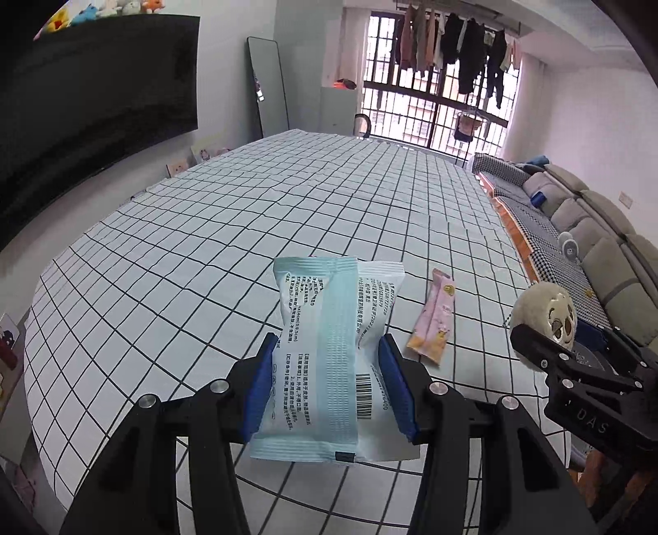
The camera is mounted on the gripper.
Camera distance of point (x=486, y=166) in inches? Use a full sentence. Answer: Seen from the camera, point (x=486, y=166) lies at a depth of 86.3 inches.
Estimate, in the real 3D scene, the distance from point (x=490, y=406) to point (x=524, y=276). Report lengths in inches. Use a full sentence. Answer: Point (x=490, y=406) and point (x=524, y=276) sit about 15.8 inches from each other.
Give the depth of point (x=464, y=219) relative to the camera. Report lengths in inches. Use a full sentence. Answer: As far as I can tell, point (x=464, y=219) is 18.6 inches from the camera.
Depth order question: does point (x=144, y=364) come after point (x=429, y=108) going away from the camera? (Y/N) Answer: N
